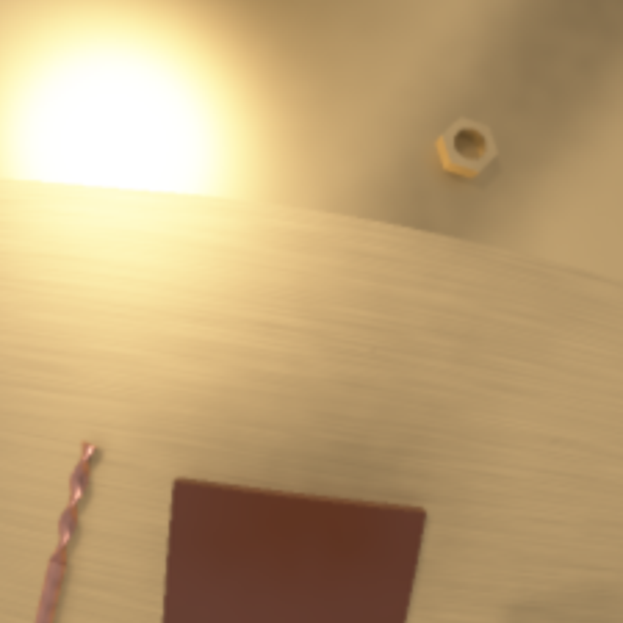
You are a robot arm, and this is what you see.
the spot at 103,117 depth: 5.9 inches
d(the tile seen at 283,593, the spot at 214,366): 2.3 inches
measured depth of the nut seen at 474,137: 5.9 inches
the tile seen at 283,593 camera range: 5.3 inches
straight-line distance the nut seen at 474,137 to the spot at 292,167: 1.8 inches
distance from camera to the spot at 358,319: 5.7 inches
